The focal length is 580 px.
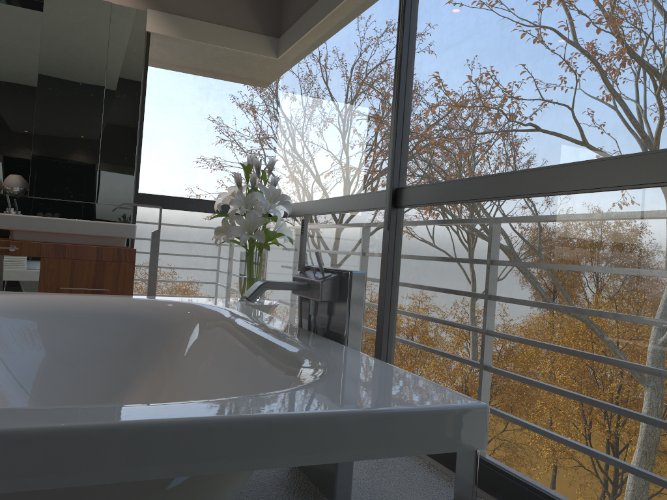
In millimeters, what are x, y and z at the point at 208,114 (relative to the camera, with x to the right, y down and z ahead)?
(-1446, -1500, 6662)

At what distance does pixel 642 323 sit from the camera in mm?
3932

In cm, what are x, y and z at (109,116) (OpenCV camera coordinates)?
(-148, -84, 383)

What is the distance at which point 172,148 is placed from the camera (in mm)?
6441

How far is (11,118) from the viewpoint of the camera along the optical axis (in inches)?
149

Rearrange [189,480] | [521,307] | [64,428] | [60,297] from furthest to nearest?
[521,307], [60,297], [189,480], [64,428]

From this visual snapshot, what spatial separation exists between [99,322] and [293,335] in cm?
108

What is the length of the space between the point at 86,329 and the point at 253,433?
1.76 m

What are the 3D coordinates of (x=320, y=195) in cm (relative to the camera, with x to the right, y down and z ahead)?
(-12, -45, 532)

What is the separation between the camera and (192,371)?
226cm

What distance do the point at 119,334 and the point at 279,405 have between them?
169cm

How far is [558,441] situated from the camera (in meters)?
3.95

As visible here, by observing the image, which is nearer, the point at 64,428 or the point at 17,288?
the point at 64,428

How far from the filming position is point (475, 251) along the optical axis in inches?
133

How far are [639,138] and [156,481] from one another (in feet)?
48.8

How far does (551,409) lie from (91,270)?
1351 inches

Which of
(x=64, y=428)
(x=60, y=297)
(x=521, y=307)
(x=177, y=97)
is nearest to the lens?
(x=64, y=428)

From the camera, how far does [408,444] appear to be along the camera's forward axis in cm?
100

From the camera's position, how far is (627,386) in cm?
2949

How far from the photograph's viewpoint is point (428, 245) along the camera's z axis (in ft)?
12.2

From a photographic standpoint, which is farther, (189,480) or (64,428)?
(189,480)

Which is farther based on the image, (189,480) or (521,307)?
(521,307)

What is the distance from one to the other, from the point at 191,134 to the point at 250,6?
260cm
